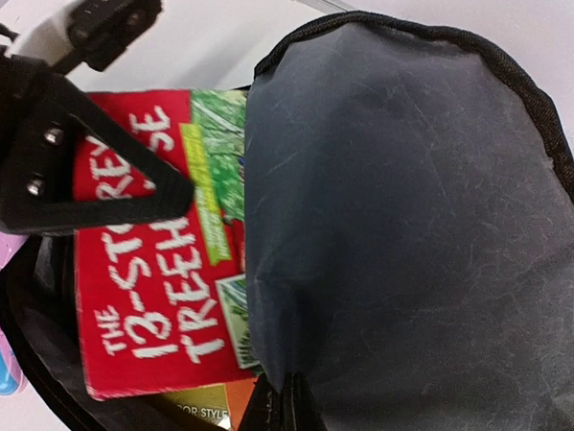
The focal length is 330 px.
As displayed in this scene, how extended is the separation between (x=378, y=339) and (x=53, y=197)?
0.145 m

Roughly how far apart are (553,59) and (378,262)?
1.072 ft

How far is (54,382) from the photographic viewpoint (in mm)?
169

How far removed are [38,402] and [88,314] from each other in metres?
0.238

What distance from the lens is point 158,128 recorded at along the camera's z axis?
13.3 cm

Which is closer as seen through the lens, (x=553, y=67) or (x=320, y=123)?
(x=320, y=123)

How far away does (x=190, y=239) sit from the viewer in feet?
0.424

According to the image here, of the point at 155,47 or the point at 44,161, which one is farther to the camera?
the point at 155,47

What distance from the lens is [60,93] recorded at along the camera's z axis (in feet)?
0.340

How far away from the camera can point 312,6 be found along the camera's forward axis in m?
0.338

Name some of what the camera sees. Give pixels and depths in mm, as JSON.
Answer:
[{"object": "red book", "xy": [150, 275], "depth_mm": 120}]

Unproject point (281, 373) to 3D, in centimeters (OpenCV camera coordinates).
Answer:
(-0.2, 4.6, 8.8)

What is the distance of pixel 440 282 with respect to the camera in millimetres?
147

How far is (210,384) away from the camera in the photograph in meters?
0.117

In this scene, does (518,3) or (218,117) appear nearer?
(218,117)

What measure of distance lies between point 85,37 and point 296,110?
107 mm

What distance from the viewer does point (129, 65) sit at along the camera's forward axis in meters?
0.303

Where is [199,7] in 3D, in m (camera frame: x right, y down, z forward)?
(-0.102, -0.244, 0.327)
